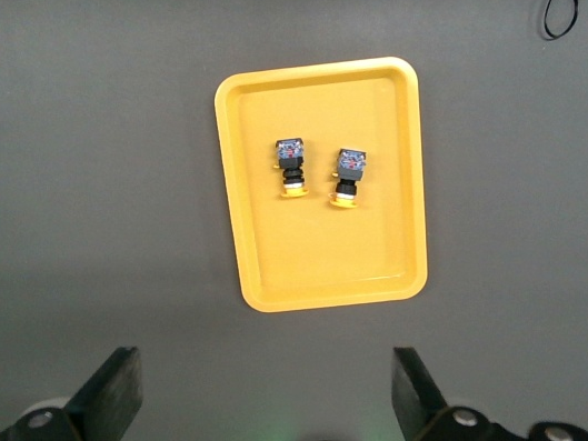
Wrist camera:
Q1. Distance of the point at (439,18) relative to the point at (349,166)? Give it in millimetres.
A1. 227 mm

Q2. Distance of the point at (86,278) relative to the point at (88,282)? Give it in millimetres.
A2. 8 mm

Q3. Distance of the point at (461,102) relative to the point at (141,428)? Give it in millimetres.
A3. 707 mm

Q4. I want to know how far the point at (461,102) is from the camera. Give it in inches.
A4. 23.0 in

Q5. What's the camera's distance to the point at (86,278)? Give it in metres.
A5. 0.648 m

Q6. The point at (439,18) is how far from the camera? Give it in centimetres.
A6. 55.9 cm

